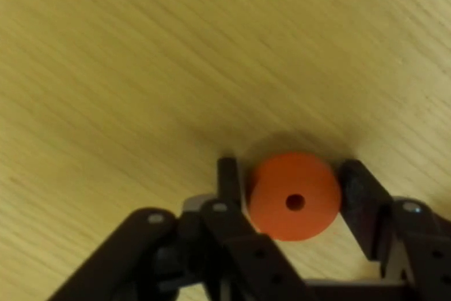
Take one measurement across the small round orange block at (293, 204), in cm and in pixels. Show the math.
Physical size ≈ 3.5 cm
Endpoints: (293, 151), (293, 241)
Apparent size = 241 - 151 = 90 px
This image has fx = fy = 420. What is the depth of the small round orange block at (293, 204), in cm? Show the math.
Depth = focal length × physical size / apparent size = 420 × 3.5 / 90 = 16.3 cm
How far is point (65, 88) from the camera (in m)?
0.15
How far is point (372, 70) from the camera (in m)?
0.15
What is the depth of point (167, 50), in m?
0.15
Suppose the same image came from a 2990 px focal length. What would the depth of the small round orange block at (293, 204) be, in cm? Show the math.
Depth = focal length × physical size / apparent size = 2990 × 3.5 / 90 = 116.3 cm
